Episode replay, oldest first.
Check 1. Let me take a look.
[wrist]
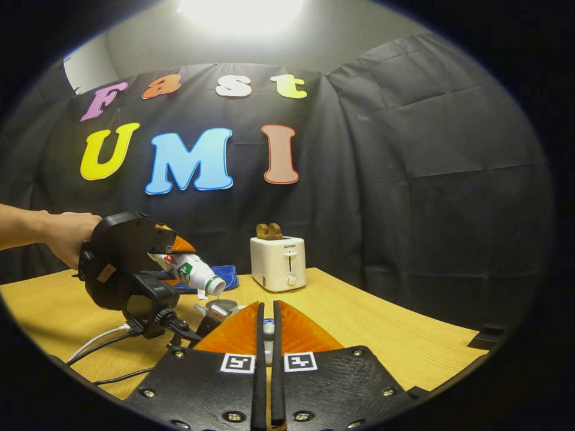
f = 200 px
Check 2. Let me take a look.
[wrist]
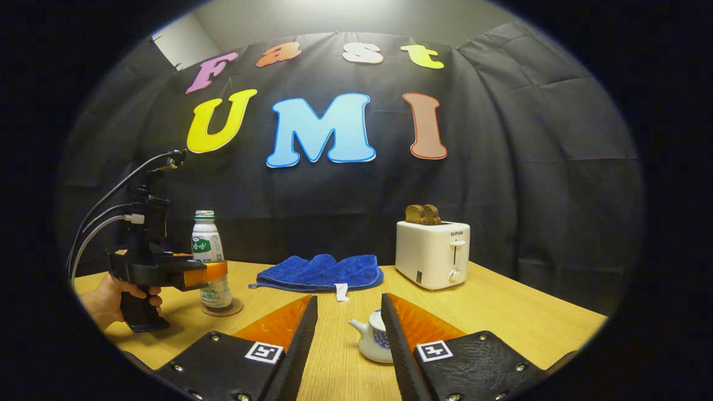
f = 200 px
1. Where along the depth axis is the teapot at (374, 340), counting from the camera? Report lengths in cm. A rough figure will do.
Looking through the camera, the teapot at (374, 340) is about 17 cm away.
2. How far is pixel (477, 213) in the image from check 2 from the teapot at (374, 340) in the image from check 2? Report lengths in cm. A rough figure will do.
Going straight from pixel (477, 213) in the image from check 2 to the teapot at (374, 340) in the image from check 2 covers 62 cm.
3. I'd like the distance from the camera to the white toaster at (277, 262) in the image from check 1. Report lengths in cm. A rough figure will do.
The range from the camera to the white toaster at (277, 262) in the image from check 1 is 48 cm.
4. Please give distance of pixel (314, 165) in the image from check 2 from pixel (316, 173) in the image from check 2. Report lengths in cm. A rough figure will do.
The segment joining pixel (314, 165) in the image from check 2 and pixel (316, 173) in the image from check 2 has a length of 3 cm.
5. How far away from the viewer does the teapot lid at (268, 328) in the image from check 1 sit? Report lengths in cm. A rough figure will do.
Seen from the camera, the teapot lid at (268, 328) in the image from check 1 lies at a depth of 9 cm.
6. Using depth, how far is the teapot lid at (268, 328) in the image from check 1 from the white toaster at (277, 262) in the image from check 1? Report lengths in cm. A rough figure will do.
From the teapot lid at (268, 328) in the image from check 1 to the white toaster at (277, 262) in the image from check 1 it is 40 cm.
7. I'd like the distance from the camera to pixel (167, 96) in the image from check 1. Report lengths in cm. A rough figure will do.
Pixel (167, 96) in the image from check 1 appears at a camera distance of 68 cm.
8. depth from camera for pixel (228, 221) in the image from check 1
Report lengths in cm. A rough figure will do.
The camera is separated from pixel (228, 221) in the image from check 1 by 70 cm.
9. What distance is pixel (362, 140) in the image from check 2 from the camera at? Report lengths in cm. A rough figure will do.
From the lens, pixel (362, 140) in the image from check 2 is about 64 cm away.
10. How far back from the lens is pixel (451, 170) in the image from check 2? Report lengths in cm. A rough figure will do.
The range from the camera to pixel (451, 170) in the image from check 2 is 67 cm.
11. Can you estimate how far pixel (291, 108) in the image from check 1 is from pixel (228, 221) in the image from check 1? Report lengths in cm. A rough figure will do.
Between pixel (228, 221) in the image from check 1 and pixel (291, 108) in the image from check 1, the distance is 75 cm.
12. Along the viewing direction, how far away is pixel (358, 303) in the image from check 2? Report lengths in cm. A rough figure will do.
The estimated depth of pixel (358, 303) in the image from check 2 from the camera is 35 cm.
